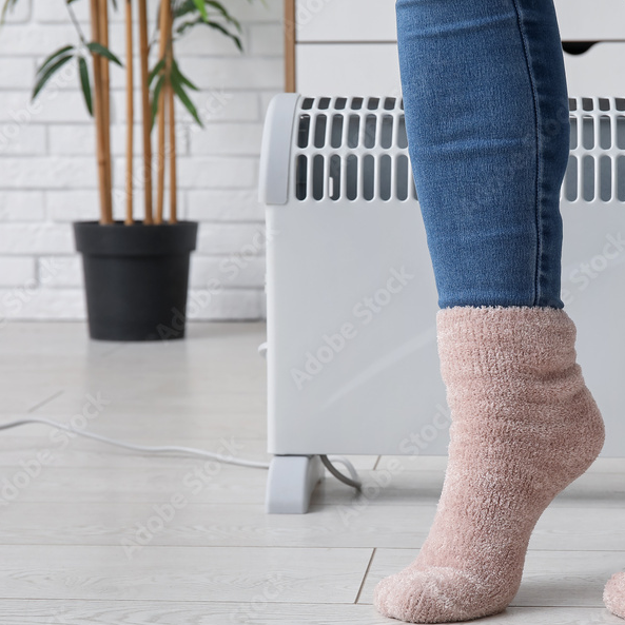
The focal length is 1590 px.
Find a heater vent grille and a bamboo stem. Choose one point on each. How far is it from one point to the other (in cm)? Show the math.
Heater vent grille: at (386, 169), depth ≈ 159.3 cm
Bamboo stem: at (173, 143), depth ≈ 267.7 cm
Difference in the image plane ≈ 42.9 cm
Depth difference = 267.7 - 159.3 = 108.4 cm
Straight-line distance = √(difference in the image plane² + depth difference²) = √(42.9² + 108.4²) = 116.6 cm
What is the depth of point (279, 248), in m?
1.59
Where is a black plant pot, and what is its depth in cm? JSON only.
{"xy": [136, 278], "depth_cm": 258.3}
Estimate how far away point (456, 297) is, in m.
1.36
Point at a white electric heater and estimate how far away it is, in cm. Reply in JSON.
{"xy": [394, 299], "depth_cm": 159.0}
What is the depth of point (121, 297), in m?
2.58
